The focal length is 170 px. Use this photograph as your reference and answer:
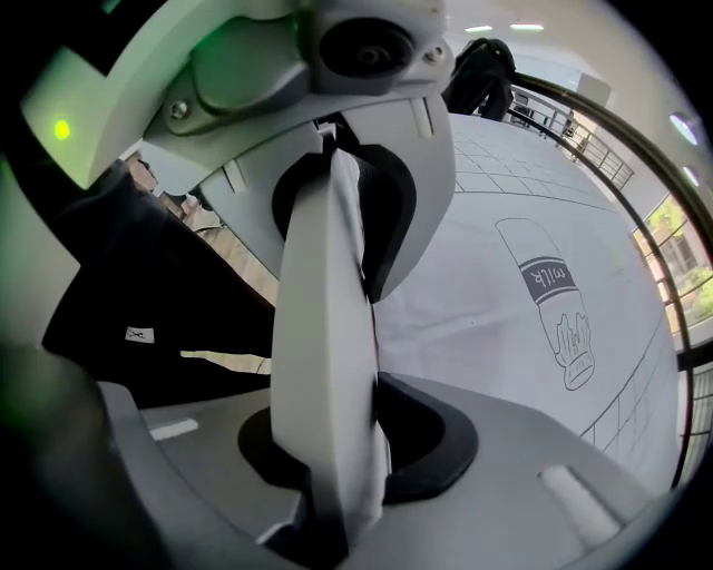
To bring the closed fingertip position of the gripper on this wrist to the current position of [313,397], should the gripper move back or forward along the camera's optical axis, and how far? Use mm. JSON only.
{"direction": "back", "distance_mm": 66}

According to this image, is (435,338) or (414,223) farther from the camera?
(435,338)

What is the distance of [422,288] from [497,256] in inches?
3.47

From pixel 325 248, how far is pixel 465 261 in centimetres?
13.4

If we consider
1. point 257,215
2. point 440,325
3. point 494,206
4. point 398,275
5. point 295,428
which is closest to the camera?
point 295,428

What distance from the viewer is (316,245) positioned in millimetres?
62

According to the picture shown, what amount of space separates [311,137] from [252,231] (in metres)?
0.044

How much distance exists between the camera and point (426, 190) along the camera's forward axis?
2.44 inches

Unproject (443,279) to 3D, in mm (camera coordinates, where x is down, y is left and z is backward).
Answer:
(-9, -72, -133)

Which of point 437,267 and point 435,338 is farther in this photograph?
point 437,267

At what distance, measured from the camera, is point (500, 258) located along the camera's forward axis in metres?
0.133

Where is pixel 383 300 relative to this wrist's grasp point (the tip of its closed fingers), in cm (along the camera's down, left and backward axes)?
(-4.5, -2.7, -2.7)

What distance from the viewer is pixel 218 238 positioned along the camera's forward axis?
143.3 cm

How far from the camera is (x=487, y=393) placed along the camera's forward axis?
0.300 ft

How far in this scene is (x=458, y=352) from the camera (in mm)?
108

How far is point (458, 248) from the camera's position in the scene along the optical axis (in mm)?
144

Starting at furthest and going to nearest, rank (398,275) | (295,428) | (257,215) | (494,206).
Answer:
(494,206)
(398,275)
(257,215)
(295,428)

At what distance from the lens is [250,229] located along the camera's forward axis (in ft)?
0.204

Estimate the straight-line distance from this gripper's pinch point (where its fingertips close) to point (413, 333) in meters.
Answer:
0.054

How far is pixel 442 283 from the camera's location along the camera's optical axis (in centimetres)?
13.2

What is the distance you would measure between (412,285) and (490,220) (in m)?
0.130

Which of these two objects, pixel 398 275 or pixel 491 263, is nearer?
pixel 398 275

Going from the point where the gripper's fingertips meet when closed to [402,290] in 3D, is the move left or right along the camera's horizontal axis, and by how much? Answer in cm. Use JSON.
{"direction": "right", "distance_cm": 4.3}

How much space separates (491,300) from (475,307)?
0.019m

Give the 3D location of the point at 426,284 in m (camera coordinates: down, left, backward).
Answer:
(-0.005, -0.056, -0.134)

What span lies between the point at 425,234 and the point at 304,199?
62 millimetres

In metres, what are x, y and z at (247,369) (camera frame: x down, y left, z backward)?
(0.479, 0.669, -0.859)
